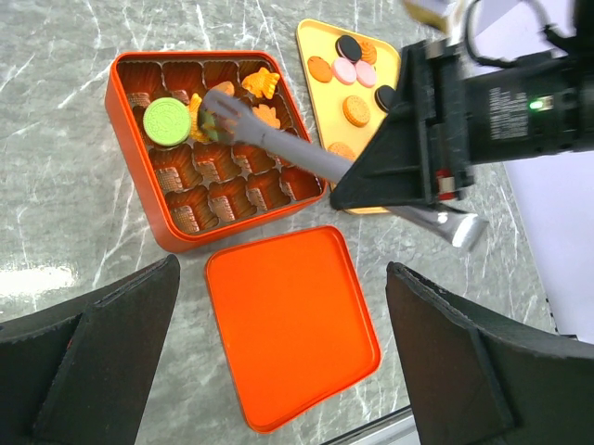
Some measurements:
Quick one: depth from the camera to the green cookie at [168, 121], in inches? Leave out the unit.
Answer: 13.1
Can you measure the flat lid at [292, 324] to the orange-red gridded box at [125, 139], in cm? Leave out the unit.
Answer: 25.4
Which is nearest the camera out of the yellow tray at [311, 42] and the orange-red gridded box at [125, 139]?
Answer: orange-red gridded box
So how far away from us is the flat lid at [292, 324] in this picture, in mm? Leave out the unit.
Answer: 402
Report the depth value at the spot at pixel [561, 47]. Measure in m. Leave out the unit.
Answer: 0.201
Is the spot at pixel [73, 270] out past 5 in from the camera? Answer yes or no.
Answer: Yes
